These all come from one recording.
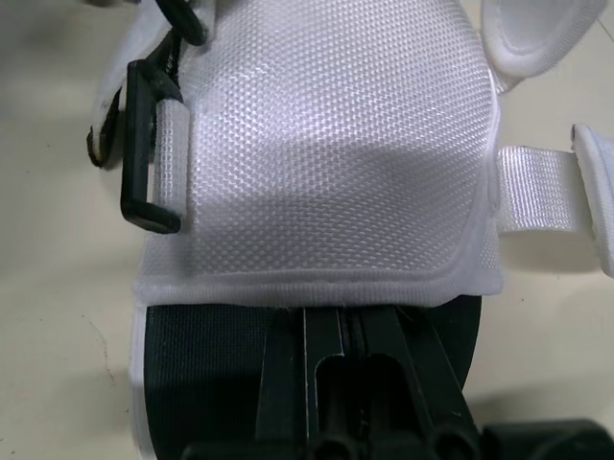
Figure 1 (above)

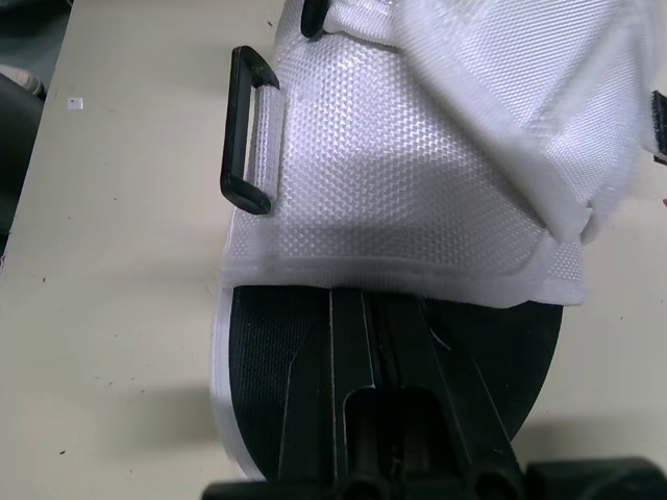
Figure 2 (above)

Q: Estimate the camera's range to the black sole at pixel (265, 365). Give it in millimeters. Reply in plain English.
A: Close to 101 mm.
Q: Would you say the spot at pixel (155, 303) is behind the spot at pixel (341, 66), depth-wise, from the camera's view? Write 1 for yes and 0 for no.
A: 1
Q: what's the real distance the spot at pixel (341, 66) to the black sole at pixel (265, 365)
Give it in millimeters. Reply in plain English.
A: About 72 mm.
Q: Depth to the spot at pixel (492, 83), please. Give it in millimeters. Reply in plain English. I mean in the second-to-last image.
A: The spot at pixel (492, 83) sits about 97 mm away.
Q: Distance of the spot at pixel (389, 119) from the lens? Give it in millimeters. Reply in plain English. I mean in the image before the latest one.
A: The spot at pixel (389, 119) sits about 79 mm away.
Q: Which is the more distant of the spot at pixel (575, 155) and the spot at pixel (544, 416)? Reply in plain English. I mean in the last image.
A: The spot at pixel (544, 416), I'd say.
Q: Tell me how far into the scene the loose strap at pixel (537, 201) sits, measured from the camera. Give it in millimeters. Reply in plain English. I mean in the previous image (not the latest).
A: Close to 105 mm.
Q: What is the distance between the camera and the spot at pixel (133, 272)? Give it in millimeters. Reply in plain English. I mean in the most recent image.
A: Depth: 109 mm.
